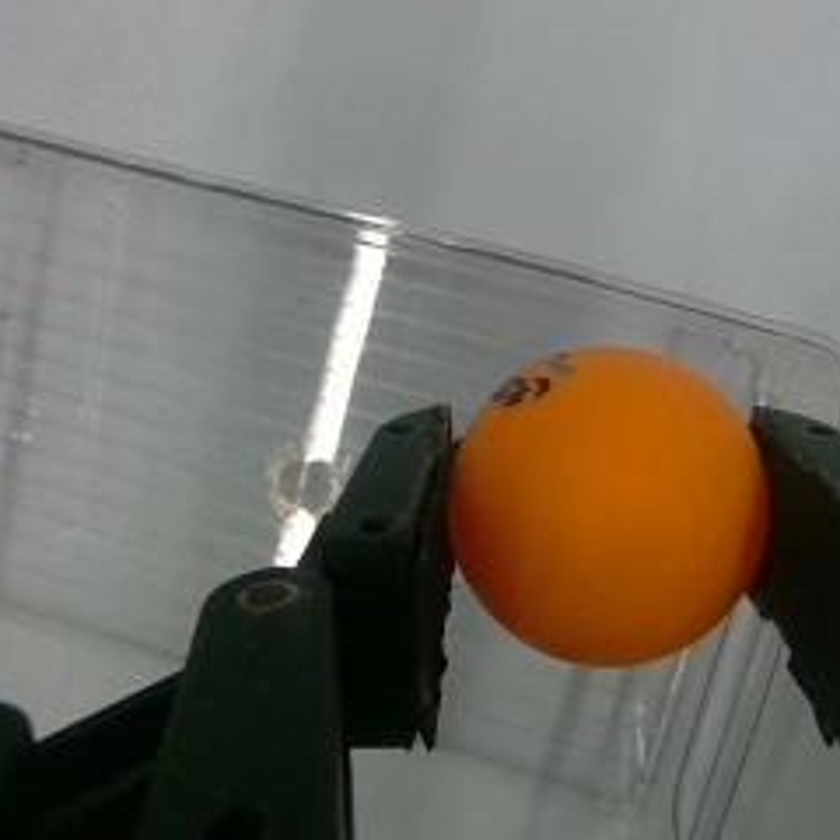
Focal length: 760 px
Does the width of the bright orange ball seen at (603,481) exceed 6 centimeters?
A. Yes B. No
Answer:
B
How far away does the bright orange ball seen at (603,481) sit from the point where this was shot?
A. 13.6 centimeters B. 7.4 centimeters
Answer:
B
